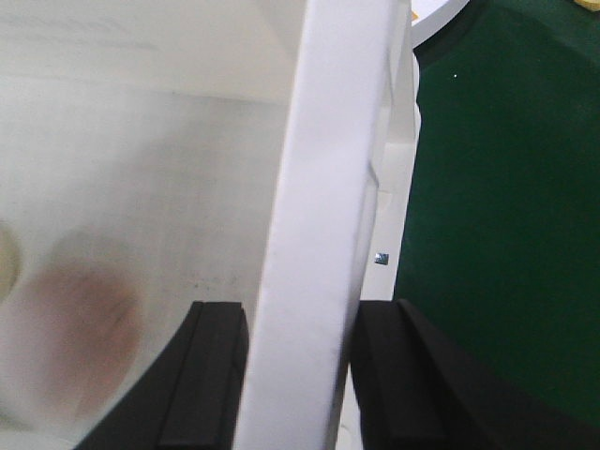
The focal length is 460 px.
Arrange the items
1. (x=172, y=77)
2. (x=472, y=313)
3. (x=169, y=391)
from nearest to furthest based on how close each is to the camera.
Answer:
(x=169, y=391)
(x=172, y=77)
(x=472, y=313)

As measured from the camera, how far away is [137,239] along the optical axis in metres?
0.344

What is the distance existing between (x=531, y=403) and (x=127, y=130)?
0.334 metres

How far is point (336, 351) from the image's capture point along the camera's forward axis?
0.273ft

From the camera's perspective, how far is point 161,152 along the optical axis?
0.344 metres

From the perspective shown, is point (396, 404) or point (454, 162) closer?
point (396, 404)

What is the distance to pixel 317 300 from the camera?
0.083 meters

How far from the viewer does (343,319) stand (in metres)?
0.083

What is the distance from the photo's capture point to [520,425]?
0.064 metres

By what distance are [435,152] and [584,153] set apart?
0.425 ft

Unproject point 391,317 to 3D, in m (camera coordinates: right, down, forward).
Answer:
(0.020, 0.023, 0.100)

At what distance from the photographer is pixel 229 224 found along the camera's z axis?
1.088 feet

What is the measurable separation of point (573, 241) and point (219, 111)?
0.989ft

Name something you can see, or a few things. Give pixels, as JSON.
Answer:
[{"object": "smeared pink toy", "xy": [76, 338]}]

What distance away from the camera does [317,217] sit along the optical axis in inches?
3.34

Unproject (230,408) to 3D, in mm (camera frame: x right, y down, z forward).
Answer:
(-12, 33, 78)

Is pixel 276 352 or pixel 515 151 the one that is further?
pixel 515 151

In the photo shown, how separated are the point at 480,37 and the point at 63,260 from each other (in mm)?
437
